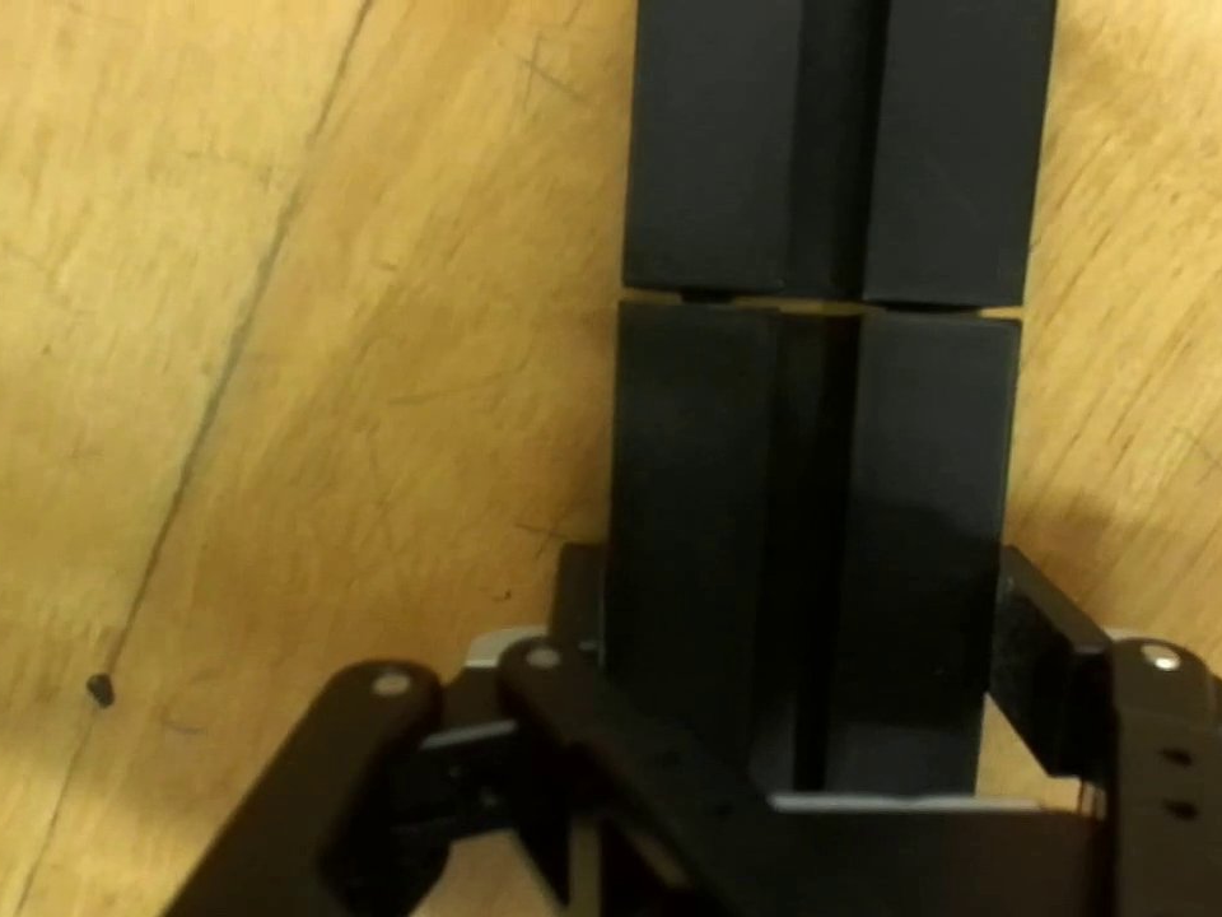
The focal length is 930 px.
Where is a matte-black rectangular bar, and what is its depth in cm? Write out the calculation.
Position in the image: (966, 46)
Opposite edges: (876, 143), (1038, 157)
Size in the image = sqrt((1038 - 876)^2 + (157 - 143)^2) = 163 px
True size: about 2.6 cm
Distance = focal length * true size / size in the image = 930 * 2.6 / 163 = 14.8 cm
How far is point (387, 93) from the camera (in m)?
0.158
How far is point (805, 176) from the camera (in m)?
0.153
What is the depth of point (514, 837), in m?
0.119
